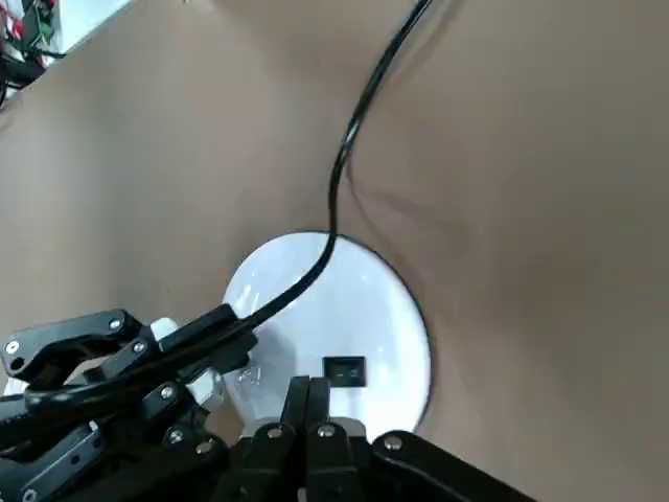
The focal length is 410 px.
Prompt: How far into the scene is the small black switch at pixel (345,370), counting from the camera? (in millimetres)
Response: Roughly 211 millimeters.

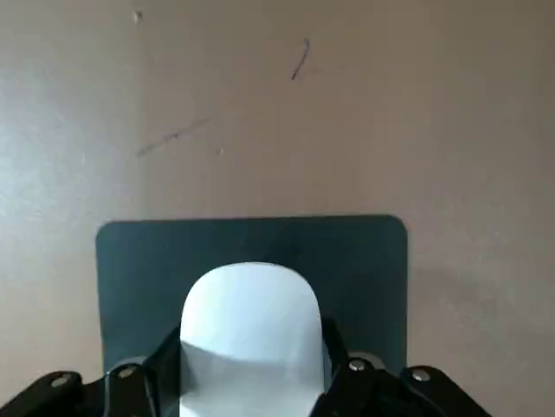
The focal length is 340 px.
Prompt: How far into the scene is the white mouse at pixel (248,337), counting from the camera? (in millimetres)
Response: Roughly 128 millimeters.

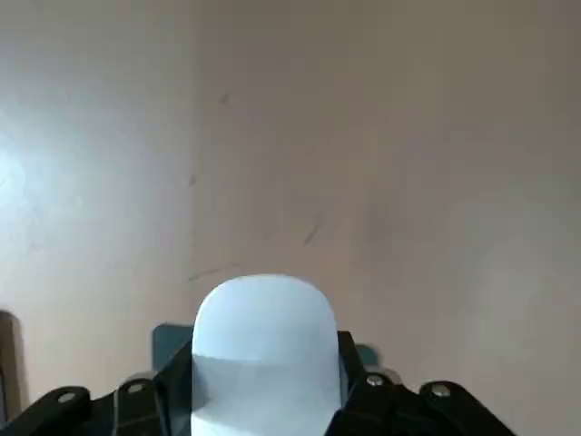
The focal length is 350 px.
Prompt: How far into the scene is the surface at (106,338), counting from the camera? (in millimetres)
Response: Roughly 254 millimeters.

